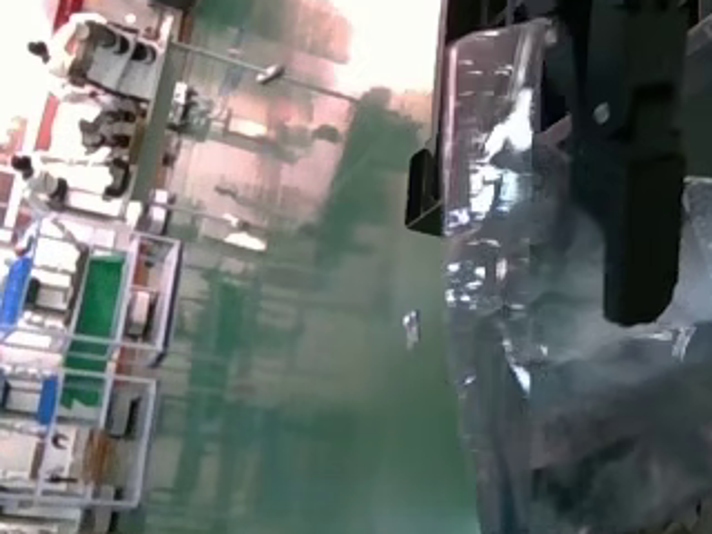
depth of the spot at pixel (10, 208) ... 7.01 m
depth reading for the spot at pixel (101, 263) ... 6.46 m
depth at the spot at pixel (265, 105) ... 5.37 m
